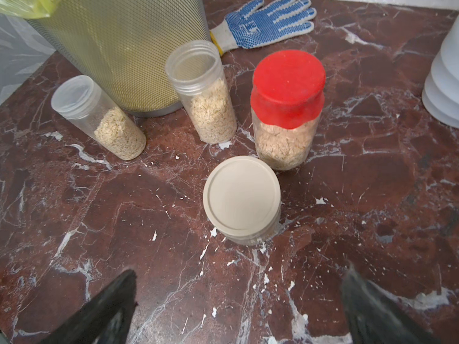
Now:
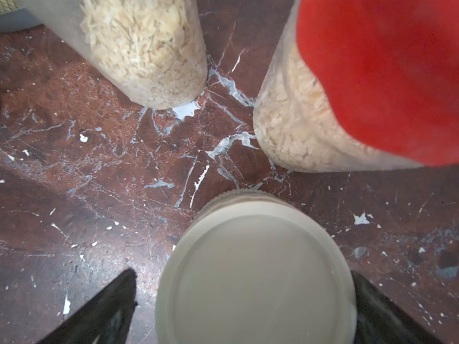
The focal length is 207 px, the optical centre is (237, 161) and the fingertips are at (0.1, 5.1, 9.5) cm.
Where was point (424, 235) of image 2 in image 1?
[364, 213]
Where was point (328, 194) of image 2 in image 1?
[299, 186]
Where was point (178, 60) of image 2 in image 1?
[222, 117]
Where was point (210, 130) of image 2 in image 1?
[236, 153]
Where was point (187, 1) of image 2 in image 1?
[226, 98]
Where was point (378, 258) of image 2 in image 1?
[332, 225]
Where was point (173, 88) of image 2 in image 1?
[219, 130]
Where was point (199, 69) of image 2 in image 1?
[231, 124]
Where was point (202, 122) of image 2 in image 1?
[232, 150]
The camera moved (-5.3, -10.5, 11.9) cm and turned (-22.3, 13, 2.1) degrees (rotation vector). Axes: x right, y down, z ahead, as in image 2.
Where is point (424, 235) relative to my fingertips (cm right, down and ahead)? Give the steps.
Match in image 1: (364, 213)
Lens distortion: small
Without the rotation = (364, 213) rotated by (22.3, -13, -2.1) degrees = (305, 126)
Shift in x = 305 - 424 = -119 px
Pixels from centre = 305 - 237 = 68 px
Depth = (focal length · move right - pixels from centre · move ahead) / shift = (207 · (-5.3) - 68 · 11.9) / (-119) = (-1097.1 - 809.2) / (-119) = -1906.3 / (-119) = 16.0 cm
Right of the camera ≈ 14.5 cm
Down from the camera ≈ 5.4 cm
Offset = (right, down, depth) - fingertips = (14.5, 5.4, 16.0) - (0.1, 5.1, 9.5) = (14.4, 0.3, 6.5) cm
If I closed now, would that point be between the fingertips? no
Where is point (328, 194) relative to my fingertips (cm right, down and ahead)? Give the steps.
Match in image 1: (299, 186)
Lens distortion: small
Without the rotation = (299, 186) rotated by (22.3, -13, -2.1) degrees = (250, 103)
Shift in y = 103 - 194 = -91 px
Pixels from centre = 103 - 161 = -58 px
Depth = (focal length · move down - pixels from centre · move ahead) / shift = (207 · (-10.5) - (-58) · 11.9) / (-91) = (-2173.5 - (-690.2)) / (-91) = -1483.3 / (-91) = 16.3 cm
Right of the camera ≈ 7.2 cm
Down from the camera ≈ 2.4 cm
Offset = (right, down, depth) - fingertips = (7.2, 2.4, 16.3) - (0.1, 5.1, 9.5) = (7.1, -2.7, 6.8) cm
If I closed now, would that point be between the fingertips? no
